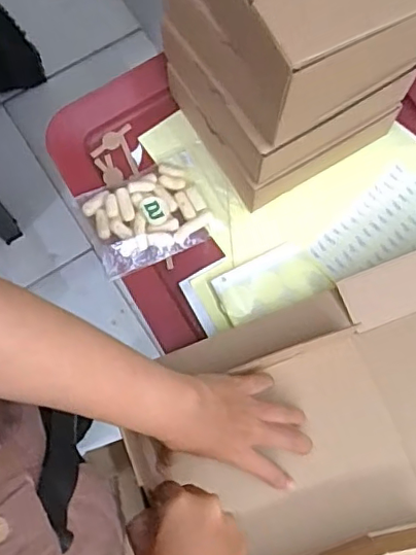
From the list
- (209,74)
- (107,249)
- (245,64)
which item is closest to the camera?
(245,64)

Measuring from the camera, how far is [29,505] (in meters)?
0.277

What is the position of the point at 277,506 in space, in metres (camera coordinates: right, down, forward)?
(0.057, 0.190, 0.490)

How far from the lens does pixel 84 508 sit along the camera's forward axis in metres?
0.351

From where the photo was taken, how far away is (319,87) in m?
0.420

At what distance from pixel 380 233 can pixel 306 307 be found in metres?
0.111

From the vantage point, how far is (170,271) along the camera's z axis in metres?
0.571

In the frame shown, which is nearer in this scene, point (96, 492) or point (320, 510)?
point (96, 492)

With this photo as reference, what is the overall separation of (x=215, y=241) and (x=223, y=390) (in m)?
0.171

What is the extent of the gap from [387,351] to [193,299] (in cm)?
18.2

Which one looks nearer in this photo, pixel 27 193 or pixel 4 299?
pixel 4 299

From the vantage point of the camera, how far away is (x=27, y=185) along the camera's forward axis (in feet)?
4.495

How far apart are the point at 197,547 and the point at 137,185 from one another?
1.088ft

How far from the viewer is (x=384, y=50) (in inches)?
16.41

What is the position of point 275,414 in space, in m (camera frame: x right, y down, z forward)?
(0.053, 0.108, 0.464)

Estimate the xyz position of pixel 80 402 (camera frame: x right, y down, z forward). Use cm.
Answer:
(-7.6, 7.4, 34.5)

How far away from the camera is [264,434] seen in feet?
1.503

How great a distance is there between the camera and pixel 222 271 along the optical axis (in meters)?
0.563

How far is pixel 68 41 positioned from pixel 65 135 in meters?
1.085

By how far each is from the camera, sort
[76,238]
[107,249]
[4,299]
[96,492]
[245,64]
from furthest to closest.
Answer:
[76,238]
[107,249]
[245,64]
[96,492]
[4,299]

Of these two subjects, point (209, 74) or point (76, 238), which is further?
point (76, 238)

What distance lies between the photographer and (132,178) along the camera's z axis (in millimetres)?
576

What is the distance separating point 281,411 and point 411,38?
290 mm
